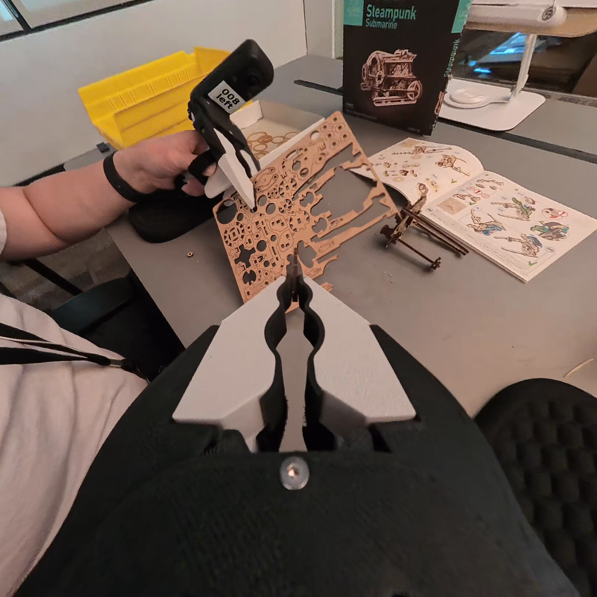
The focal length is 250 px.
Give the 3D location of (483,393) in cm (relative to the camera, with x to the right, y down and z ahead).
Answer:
(15.8, 8.2, 21.5)

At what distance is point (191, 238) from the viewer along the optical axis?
371mm

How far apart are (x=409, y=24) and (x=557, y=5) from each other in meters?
0.171

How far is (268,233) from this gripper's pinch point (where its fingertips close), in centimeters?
14.0

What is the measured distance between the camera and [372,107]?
48.0 cm

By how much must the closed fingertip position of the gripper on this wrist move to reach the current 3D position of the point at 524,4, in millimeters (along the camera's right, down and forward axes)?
(292, -365, 169)

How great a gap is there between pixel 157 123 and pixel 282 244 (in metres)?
0.395

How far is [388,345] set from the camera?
0.086 m

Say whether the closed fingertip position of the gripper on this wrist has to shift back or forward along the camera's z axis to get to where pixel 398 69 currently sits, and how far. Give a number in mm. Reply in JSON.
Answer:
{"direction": "forward", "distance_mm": 254}

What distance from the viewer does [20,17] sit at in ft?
5.405

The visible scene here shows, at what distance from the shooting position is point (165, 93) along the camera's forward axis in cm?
43.4

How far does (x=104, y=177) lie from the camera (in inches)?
14.13

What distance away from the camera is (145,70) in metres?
0.545

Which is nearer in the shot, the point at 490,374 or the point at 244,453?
the point at 244,453

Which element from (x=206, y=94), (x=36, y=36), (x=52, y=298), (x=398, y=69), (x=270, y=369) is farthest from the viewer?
(x=36, y=36)

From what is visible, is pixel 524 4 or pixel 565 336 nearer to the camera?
pixel 565 336

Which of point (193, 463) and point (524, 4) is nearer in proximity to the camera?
point (193, 463)

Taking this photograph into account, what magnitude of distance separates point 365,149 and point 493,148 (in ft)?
0.657

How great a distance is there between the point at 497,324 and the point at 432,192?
0.667 ft

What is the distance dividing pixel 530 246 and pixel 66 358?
543mm

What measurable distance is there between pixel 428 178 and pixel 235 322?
38.1cm

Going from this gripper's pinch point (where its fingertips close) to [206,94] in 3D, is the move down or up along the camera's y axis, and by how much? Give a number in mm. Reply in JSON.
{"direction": "up", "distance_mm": 240}

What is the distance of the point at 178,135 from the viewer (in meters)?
0.315

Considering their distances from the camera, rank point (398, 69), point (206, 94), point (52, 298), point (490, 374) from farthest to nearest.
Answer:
point (52, 298), point (398, 69), point (206, 94), point (490, 374)

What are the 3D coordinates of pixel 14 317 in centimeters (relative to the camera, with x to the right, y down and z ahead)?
(-31.5, 2.1, 27.8)

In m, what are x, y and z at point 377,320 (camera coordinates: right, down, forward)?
(0.083, 0.023, 0.264)

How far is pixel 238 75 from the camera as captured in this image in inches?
11.44
